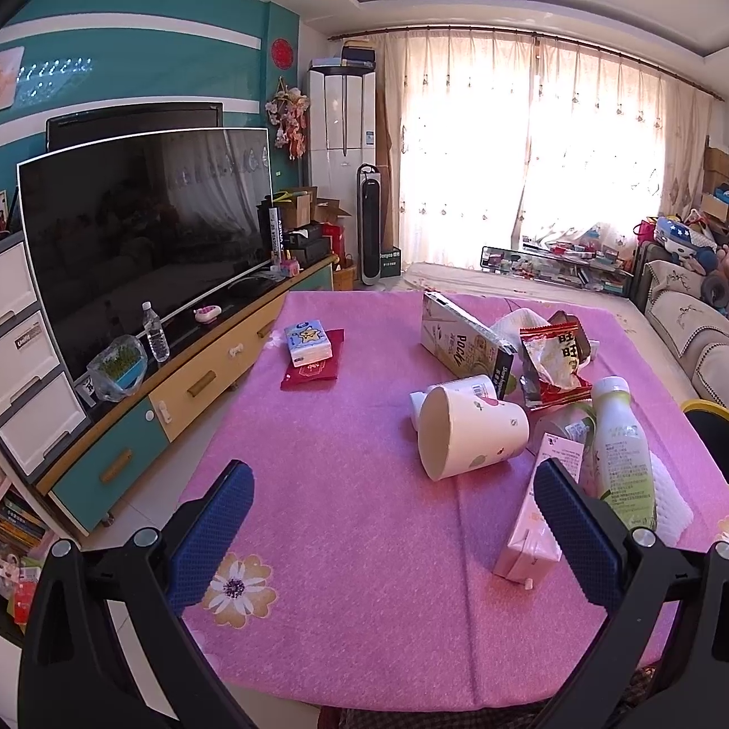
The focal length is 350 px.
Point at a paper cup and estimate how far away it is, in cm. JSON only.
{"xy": [465, 431], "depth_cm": 29.1}
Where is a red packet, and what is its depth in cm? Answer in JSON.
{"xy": [322, 370], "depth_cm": 45.4}
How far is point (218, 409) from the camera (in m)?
1.42
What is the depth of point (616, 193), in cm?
214.6
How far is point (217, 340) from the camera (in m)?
1.32
